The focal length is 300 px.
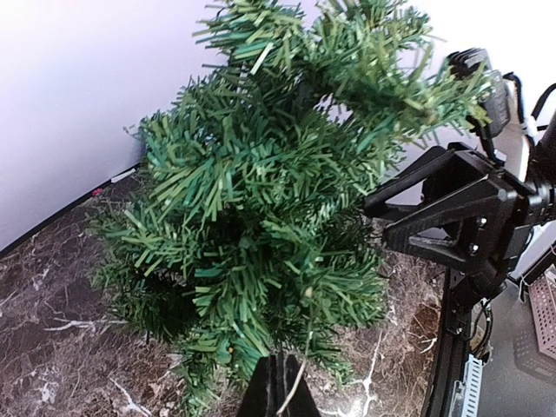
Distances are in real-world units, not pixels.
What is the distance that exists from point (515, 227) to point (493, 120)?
0.223 feet

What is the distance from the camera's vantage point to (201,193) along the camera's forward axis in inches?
4.66

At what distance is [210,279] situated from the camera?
0.14 meters

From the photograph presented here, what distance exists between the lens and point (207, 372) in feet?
0.54

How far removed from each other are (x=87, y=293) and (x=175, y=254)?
0.34 meters

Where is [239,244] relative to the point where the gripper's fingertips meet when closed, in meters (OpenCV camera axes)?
(-0.019, -0.036, 0.059)

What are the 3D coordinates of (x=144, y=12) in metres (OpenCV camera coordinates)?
(-0.231, -0.361, 0.431)

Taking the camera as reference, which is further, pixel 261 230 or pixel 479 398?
pixel 479 398

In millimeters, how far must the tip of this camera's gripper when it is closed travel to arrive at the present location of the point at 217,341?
45

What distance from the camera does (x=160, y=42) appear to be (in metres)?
0.51

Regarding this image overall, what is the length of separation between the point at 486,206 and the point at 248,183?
5.48 inches

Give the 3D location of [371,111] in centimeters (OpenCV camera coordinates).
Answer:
(4.2, -4.1, 11.5)

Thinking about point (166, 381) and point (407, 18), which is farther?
point (166, 381)

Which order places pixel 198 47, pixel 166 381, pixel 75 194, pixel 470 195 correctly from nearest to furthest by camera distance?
pixel 470 195 → pixel 166 381 → pixel 75 194 → pixel 198 47

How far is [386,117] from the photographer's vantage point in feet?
0.38

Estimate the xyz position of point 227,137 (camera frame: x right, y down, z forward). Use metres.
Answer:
(-0.019, -0.031, 0.125)

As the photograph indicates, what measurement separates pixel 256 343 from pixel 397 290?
1.584 feet

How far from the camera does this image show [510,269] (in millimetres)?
161

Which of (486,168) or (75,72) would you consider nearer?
(486,168)

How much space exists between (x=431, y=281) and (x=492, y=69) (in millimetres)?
553

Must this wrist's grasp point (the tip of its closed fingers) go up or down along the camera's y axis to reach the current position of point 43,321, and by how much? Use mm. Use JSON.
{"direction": "down", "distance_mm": 106}

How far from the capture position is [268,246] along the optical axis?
0.488 feet

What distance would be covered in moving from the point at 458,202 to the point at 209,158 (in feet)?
0.47

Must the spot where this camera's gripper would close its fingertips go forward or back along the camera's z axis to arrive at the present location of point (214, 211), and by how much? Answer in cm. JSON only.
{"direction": "forward", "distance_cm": 3.2}

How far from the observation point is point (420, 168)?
0.20m

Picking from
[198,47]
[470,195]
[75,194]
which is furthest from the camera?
[198,47]

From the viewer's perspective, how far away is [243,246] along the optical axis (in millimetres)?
149
